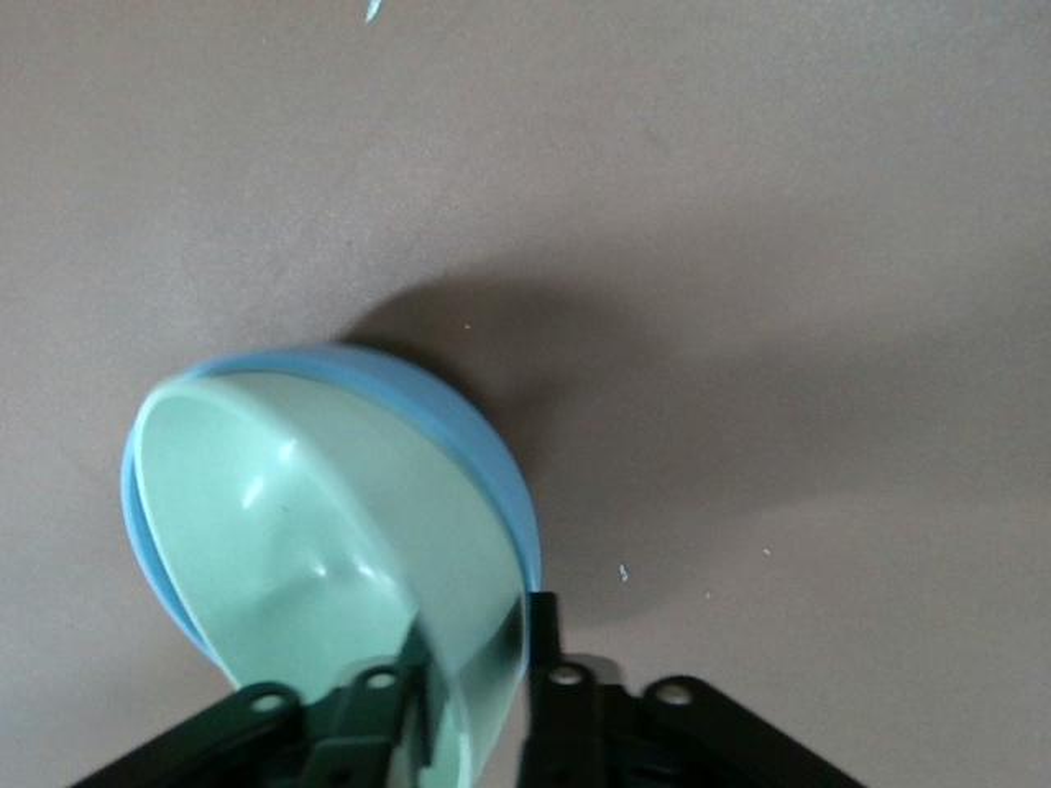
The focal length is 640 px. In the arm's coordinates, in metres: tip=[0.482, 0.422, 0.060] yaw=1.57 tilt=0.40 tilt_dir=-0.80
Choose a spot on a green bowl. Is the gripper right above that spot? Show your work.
Green bowl: pixel (316, 529)
Where the gripper would land: (547, 506)
Gap right in the picture ≈ -0.070 m
Gap up in the picture ≈ -0.002 m
Picture right, in the arm's axes = (cos(yaw), sin(yaw)) = (cos(1.57), sin(1.57)) = (0.001, 1.000)
Picture up, in the arm's axes = (-sin(yaw), cos(yaw)) = (-1.000, 0.001)
Move = gap right × picture right + gap up × picture up = -0.070 × (0.001, 1.000) + (-0.002) × (-1.000, 0.001) = (0.002, -0.070) m
Target = tip + move = (0.482, 0.422) + (0.002, -0.070) = (0.484, 0.352) m
Length of the move = √(0.002² + (-0.070)²) = 0.070 m
Lined up (within 0.02 m)? 0.070 ≥ 0.02, so no
